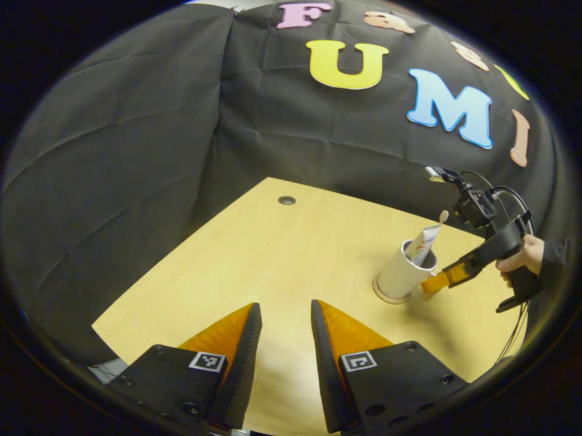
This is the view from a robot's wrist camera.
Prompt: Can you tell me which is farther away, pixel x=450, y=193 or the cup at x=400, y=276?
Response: pixel x=450, y=193

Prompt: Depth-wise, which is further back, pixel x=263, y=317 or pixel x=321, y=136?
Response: pixel x=321, y=136

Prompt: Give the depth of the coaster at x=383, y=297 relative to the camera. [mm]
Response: approx. 376 mm

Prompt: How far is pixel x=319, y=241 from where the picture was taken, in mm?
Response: approx. 549 mm

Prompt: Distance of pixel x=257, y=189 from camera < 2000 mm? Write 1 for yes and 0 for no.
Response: 1

